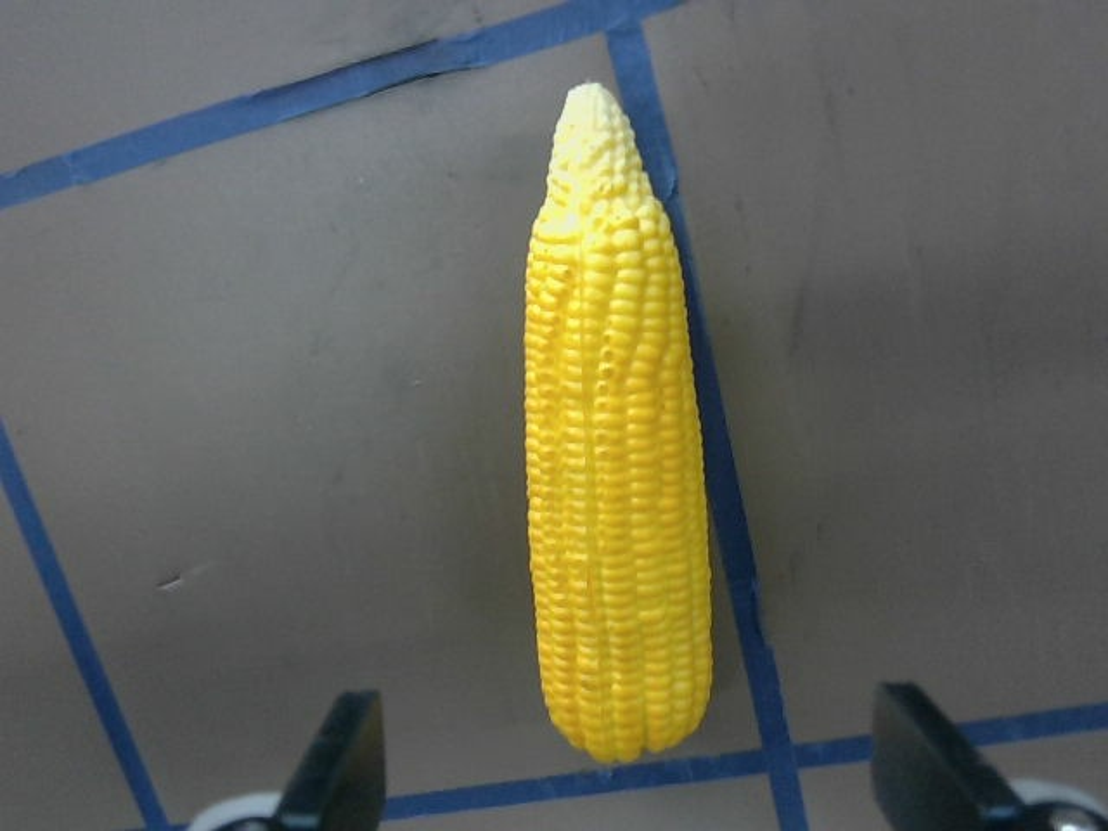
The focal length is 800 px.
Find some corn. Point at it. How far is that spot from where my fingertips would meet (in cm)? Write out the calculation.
Where the fingertips would meet: at (620, 705), depth ≈ 16.0 cm
Corn: at (617, 515), depth ≈ 20.8 cm
Forward = object depth - fingertip depth = 20.8 - 16.0 = 4.8 cm
Right of the fingertips ≈ 0.3 cm
Down from the fingertips ≈ -3.2 cm
Distance = sqrt(forward^2 + right^2 + down^2) = sqrt(4.8^2 + 0.3^2 + (-3.2)^2) = 5.8 cm
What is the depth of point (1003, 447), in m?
0.236
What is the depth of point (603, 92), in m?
0.205
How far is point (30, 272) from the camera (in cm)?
26.0
